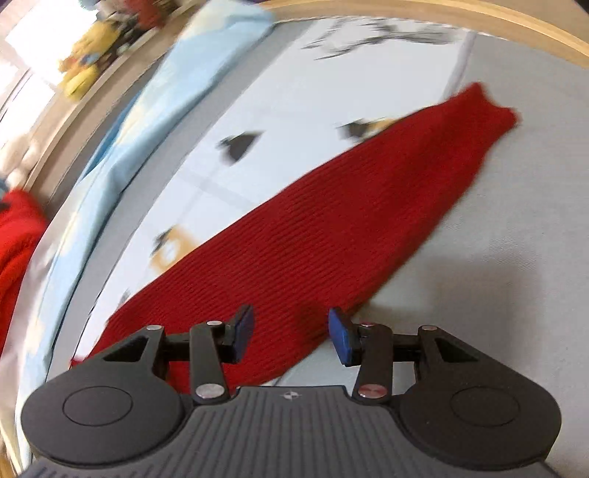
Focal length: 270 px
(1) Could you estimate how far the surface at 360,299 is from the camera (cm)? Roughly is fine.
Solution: 20 cm
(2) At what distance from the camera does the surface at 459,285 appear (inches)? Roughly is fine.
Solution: 7 in
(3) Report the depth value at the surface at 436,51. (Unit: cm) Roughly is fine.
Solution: 27 cm
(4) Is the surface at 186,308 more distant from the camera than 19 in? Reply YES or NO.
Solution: NO
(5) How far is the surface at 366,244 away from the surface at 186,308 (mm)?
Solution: 155 mm
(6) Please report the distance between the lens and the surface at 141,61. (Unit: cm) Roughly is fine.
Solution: 83 cm
